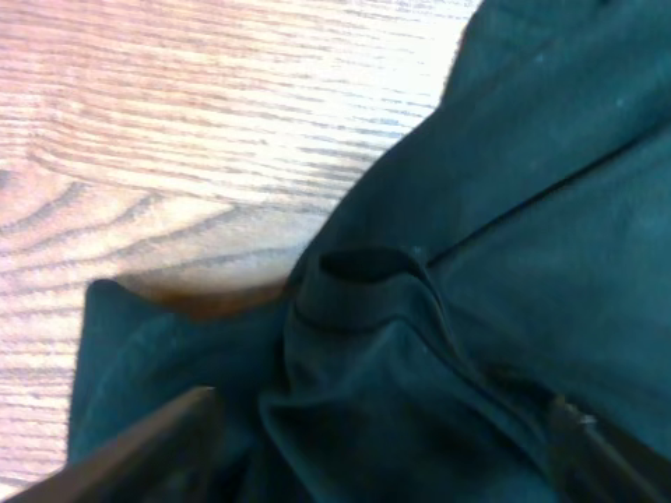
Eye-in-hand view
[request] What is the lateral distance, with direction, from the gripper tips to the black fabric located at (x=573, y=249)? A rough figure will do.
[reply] right 3 inches
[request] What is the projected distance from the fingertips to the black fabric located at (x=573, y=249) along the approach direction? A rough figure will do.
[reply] 3 inches
